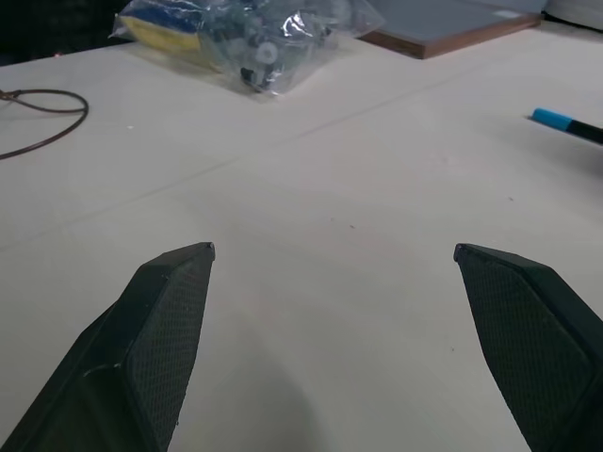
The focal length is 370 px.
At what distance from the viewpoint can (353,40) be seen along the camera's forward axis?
1.874ft

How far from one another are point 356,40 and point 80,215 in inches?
19.26

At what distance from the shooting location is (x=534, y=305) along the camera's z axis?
69 millimetres

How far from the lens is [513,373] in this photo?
7.5 centimetres

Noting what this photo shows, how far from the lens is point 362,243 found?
22.1cm

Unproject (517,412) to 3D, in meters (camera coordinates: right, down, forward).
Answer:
(0.043, 0.037, 0.074)

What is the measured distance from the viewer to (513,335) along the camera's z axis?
76mm

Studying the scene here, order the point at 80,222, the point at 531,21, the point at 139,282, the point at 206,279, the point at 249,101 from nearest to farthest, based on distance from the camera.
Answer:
the point at 139,282 < the point at 206,279 < the point at 80,222 < the point at 249,101 < the point at 531,21

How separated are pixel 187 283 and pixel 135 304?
0.017 meters

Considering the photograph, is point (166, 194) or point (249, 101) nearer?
point (166, 194)

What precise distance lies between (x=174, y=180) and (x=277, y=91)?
16.7cm

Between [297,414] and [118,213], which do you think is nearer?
[297,414]

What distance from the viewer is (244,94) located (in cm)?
40.6

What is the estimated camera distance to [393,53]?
0.525 m

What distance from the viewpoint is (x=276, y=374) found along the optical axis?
6.12 inches

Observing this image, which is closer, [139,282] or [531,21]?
[139,282]

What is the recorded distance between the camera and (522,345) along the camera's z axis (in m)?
0.073

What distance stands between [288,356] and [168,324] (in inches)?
4.00

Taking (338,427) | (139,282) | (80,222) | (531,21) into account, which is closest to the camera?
(139,282)

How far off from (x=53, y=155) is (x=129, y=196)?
0.345 ft

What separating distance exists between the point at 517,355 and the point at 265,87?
364 millimetres

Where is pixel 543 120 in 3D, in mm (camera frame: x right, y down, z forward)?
(230, -103, 351)

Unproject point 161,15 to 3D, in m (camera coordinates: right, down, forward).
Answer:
(-0.178, -0.269, 0.464)
